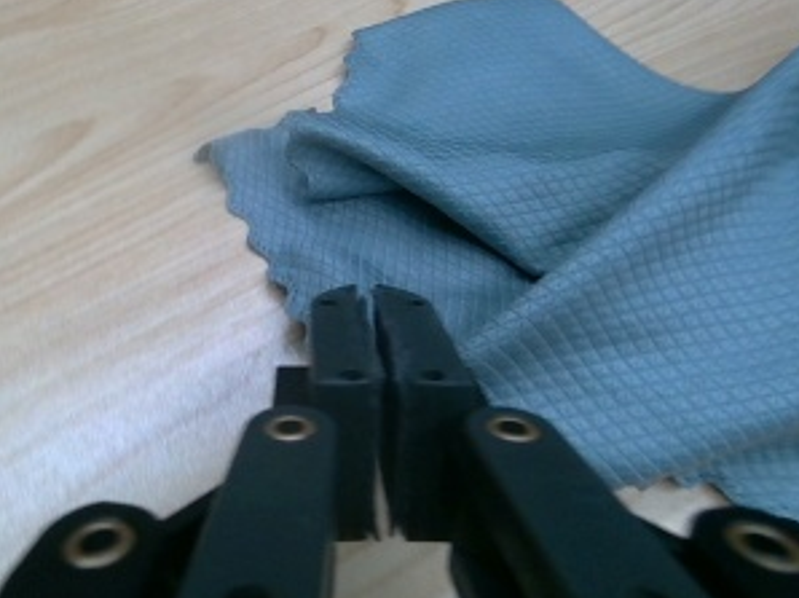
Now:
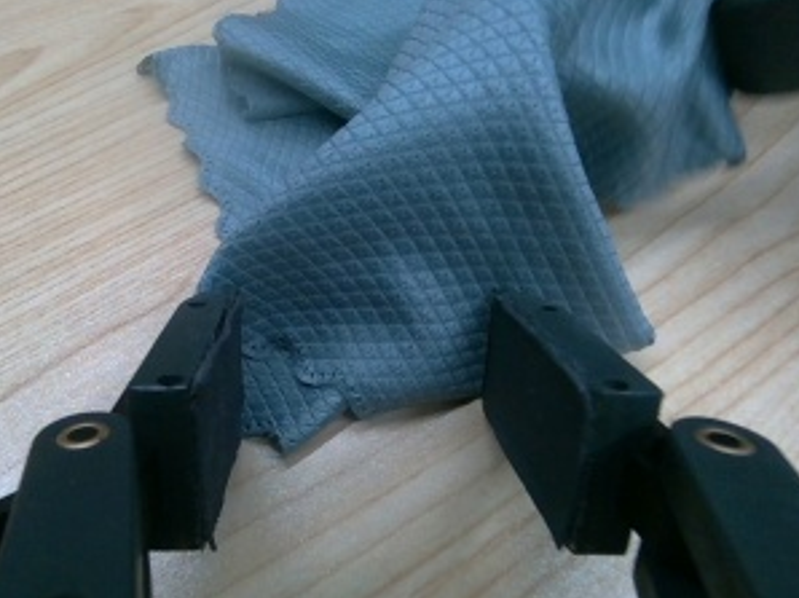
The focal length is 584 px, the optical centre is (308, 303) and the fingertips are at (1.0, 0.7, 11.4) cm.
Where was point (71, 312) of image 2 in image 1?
[142, 402]
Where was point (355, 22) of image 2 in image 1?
[416, 118]
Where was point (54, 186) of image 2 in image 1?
[116, 270]
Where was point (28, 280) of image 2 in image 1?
[97, 368]
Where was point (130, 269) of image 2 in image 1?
[194, 360]
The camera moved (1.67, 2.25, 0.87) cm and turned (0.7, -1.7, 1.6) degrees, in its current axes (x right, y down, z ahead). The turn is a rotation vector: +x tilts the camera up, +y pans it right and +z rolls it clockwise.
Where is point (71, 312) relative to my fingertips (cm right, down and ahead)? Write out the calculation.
In image 1: (142, 402)
Lens distortion: small
With the camera's turn undone = (142, 402) rotated by (-0.7, 1.7, -1.6) degrees = (163, 413)
Shift in y = 413 − 312 = 101 px
Pixels from centre = 413 − 303 = 110 px
Depth = (focal length × move down − pixels from centre × move ahead) / shift = (584 × 2.25 − 110 × 0.87) / 101 = (1314 − 95.7) / 101 = 1218.3 / 101 = 12.1 cm
Right of the camera = (x − centre x) × depth / focal length = (71 − 308) × 12.1 / 584 = -4.9 cm
Down from the camera = (y − centre y) × depth / focal length = (312 − 303) × 12.1 / 584 = 0.2 cm
Offset = (right, down, depth) − fingertips = (-4.9, 0.2, 12.1) − (1.0, 0.7, 11.4) = (-5.9, -0.5, 0.7) cm
Between the fingers? no
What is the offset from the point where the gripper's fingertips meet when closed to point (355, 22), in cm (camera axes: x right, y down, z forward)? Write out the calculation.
In image 1: (416, 118)
Lens distortion: small
With the camera's turn undone = (416, 118) rotated by (-0.7, 1.7, -1.6) degrees = (428, 122)
Shift in y = 122 − 22 = 100 px
Pixels from centre = 122 − 303 = -181 px
Depth = (focal length × move down − pixels from centre × move ahead) / shift = (584 × 2.25 − (-181) × 0.87) / 100 = (1314 − (-157.47)) / 100 = 1471.47 / 100 = 14.7 cm
Right of the camera = (x − centre x) × depth / focal length = (355 − 308) × 14.7 / 584 = 1.2 cm
Down from the camera = (y − centre y) × depth / focal length = (22 − 303) × 14.7 / 584 = -7.1 cm
Offset = (right, down, depth) − fingertips = (1.2, -7.1, 14.7) − (1.0, 0.7, 11.4) = (0.2, -7.8, 3.3) cm
Between the fingers? no
